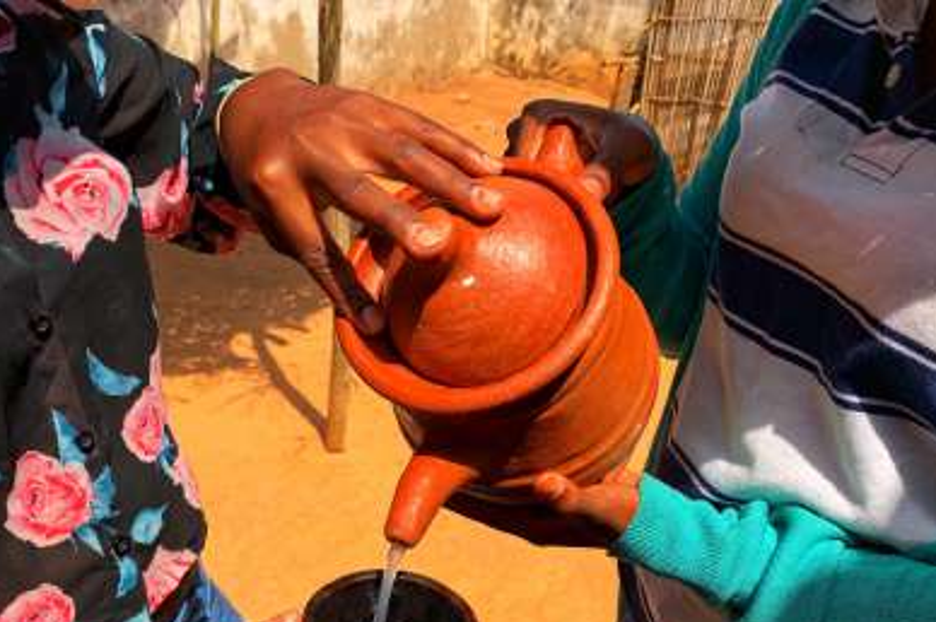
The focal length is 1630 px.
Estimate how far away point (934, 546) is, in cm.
79.5
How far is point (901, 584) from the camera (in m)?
0.790
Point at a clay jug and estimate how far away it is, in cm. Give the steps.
Location: (505, 343)
Edge pixels: (418, 541), (568, 131)
Size in the image = √((568 - 418)² + (541 - 131)²) = 437 px
True size ≈ 22.1 cm
Distance from the camera = focal length × true size / size in the image = 1630 × 22.1 / 437 = 82.4 cm
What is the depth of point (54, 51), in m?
0.919
